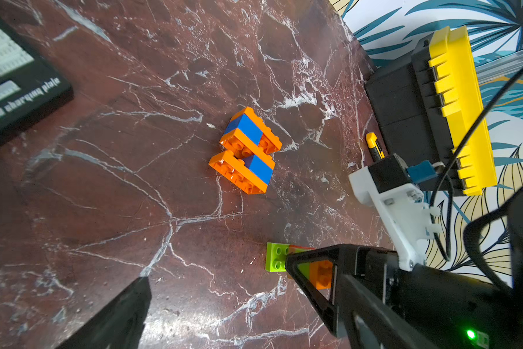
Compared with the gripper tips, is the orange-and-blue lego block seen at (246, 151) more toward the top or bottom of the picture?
Top.
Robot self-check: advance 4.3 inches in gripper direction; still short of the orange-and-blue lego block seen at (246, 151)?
Yes.
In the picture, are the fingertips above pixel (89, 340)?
Yes.
